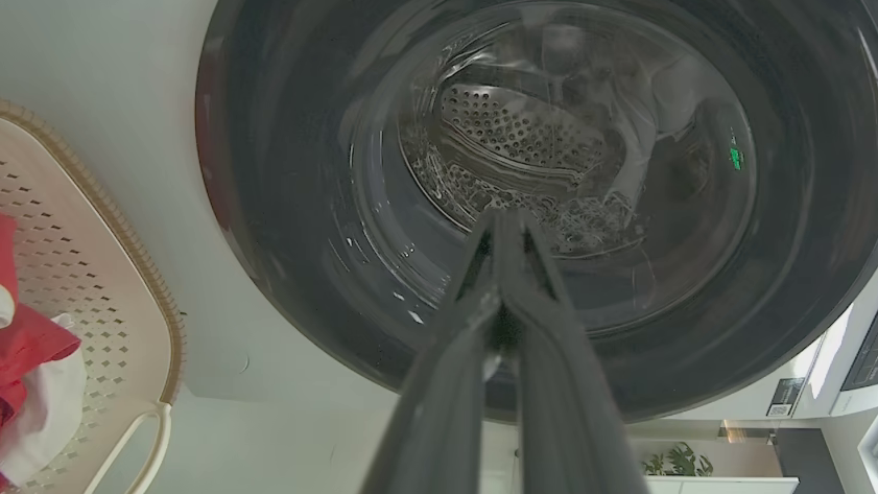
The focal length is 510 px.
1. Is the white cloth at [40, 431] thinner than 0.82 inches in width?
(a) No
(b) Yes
a
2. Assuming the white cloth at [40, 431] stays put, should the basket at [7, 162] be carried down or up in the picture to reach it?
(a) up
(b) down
b
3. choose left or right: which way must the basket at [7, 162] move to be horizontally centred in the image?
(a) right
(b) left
a
